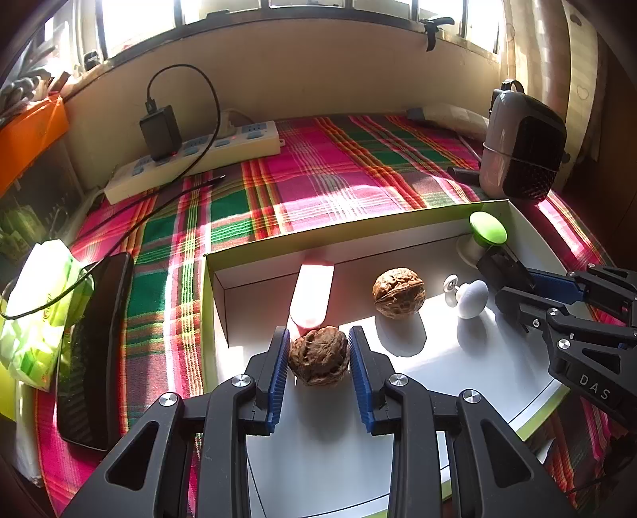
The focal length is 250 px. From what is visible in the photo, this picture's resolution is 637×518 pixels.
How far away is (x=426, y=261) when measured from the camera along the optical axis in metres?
0.164

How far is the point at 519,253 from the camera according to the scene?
0.160m

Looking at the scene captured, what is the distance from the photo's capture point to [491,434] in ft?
0.152

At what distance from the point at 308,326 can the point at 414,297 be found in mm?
59

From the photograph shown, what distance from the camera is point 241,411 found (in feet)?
0.215

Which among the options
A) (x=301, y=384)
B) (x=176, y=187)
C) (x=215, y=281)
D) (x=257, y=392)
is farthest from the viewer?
(x=176, y=187)

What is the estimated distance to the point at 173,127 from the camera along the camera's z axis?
23.9cm

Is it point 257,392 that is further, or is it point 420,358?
point 420,358

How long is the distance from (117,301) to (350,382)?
16.9 cm

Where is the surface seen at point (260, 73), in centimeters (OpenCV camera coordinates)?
(-9.3, -31.6, 29.1)

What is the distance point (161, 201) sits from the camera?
9.10 inches

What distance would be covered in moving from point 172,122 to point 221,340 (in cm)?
29.0

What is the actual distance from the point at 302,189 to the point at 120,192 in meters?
0.252

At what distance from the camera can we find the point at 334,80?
0.332 metres

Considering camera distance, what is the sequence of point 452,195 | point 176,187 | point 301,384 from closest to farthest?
point 301,384
point 452,195
point 176,187

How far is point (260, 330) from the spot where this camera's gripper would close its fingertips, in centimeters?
3.3

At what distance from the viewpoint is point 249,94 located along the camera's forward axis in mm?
315

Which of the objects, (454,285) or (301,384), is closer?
(301,384)

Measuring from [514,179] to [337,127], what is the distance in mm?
267

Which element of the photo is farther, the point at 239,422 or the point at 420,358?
the point at 420,358

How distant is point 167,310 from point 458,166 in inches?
14.08

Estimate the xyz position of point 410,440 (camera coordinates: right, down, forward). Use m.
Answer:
(0.024, 0.044, 0.050)

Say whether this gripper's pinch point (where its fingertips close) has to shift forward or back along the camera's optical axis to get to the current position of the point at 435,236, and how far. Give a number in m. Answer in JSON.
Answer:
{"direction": "forward", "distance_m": 0.039}

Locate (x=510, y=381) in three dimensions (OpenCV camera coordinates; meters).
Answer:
(0.120, 0.069, 0.107)

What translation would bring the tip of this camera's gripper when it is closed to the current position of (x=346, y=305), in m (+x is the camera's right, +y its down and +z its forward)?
(0.017, -0.014, 0.013)

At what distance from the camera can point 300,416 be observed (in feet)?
0.347

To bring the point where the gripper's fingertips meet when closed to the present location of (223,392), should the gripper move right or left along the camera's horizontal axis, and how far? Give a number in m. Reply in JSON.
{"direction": "left", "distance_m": 0.031}
